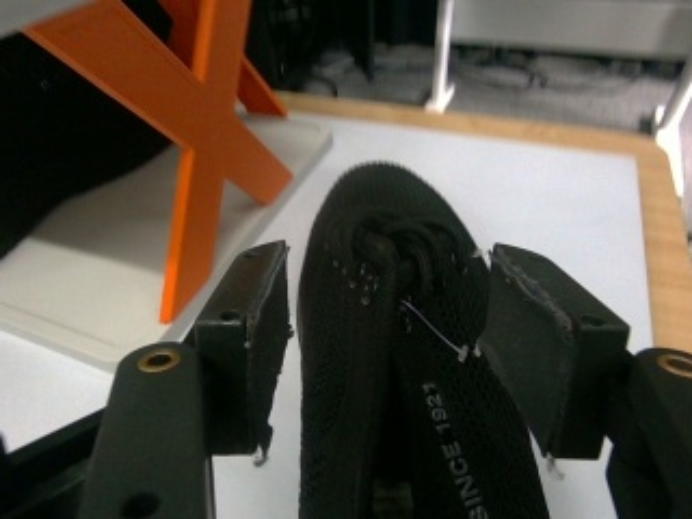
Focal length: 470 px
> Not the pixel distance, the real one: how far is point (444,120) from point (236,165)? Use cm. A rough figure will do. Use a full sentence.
Measured point to point, point (444,120) and point (236,165) are 24 cm apart.
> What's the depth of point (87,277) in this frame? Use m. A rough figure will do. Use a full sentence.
Point (87,277) lies at roughly 0.28 m from the camera.
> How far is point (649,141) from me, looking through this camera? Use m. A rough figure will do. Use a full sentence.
The z-distance from the camera to point (649,141) is 0.40 m.
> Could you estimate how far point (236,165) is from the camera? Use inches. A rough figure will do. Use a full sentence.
In camera coordinates, point (236,165) has a depth of 11 in.
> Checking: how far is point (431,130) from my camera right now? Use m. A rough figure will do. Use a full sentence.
In this image, the depth of point (431,130) is roughly 0.40 m.
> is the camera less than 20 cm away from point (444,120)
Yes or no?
no
